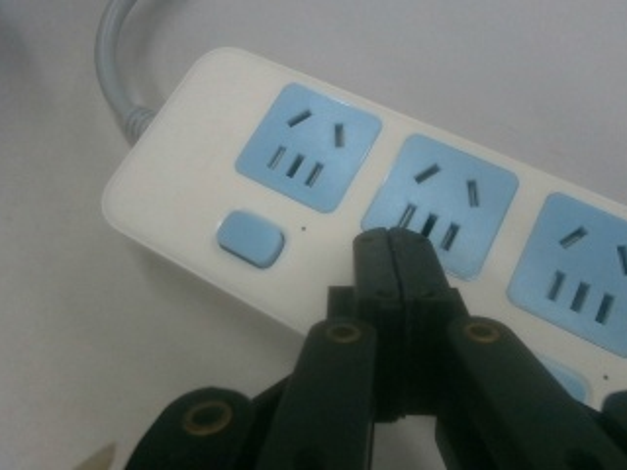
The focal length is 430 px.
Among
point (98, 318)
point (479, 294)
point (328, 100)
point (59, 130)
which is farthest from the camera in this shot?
point (59, 130)

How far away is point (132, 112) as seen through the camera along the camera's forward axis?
15.2cm

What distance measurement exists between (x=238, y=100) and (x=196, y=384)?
9.1 centimetres

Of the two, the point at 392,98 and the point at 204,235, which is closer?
the point at 204,235

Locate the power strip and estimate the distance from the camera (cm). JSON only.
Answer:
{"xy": [230, 108], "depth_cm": 13.5}

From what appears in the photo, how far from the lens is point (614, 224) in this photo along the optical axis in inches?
4.17

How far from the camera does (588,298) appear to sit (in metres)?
0.101

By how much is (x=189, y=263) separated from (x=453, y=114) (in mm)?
107

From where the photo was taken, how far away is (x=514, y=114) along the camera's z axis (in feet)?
0.497

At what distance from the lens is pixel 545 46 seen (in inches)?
6.22

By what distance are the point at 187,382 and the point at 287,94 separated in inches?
3.82

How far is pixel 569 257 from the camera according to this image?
105mm

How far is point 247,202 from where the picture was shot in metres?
0.124

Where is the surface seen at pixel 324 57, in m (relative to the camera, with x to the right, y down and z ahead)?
(0.005, -0.071, 0.171)

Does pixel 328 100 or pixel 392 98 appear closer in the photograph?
pixel 328 100

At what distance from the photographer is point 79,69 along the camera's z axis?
7.34 inches

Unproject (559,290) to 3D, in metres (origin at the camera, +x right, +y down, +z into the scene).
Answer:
(0.063, 0.014, 0.103)

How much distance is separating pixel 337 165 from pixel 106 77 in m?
0.097
